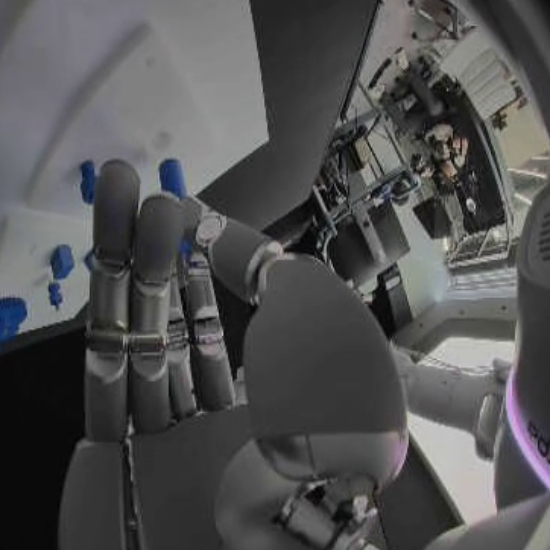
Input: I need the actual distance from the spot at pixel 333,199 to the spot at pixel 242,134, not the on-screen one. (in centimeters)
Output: In the real scene, the spot at pixel 333,199 and the spot at pixel 242,134 are separated by 181.9 cm, point to point.
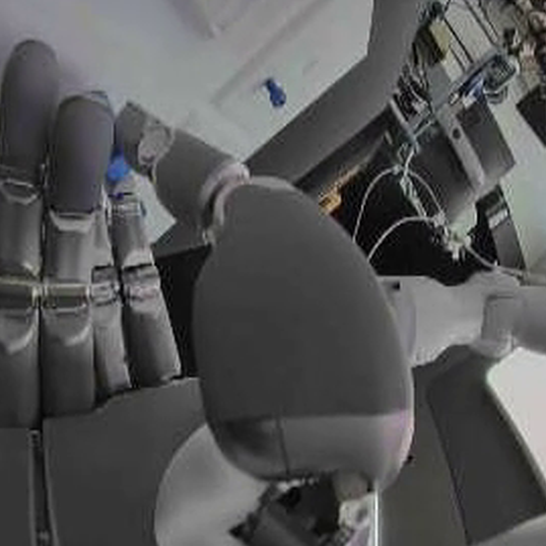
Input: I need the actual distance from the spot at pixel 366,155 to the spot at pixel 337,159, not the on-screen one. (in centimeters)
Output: In the real scene, the spot at pixel 366,155 and the spot at pixel 337,159 are separated by 19.6 cm, point to point.
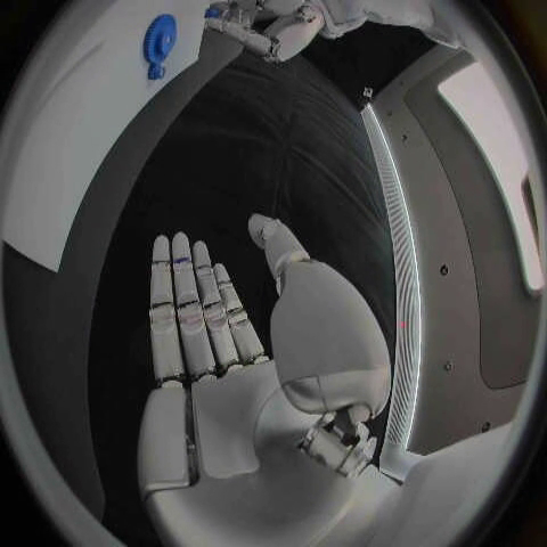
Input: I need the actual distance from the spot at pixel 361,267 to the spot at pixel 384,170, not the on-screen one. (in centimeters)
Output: In the real scene, the spot at pixel 361,267 and the spot at pixel 384,170 are separated by 138.7 cm, point to point.
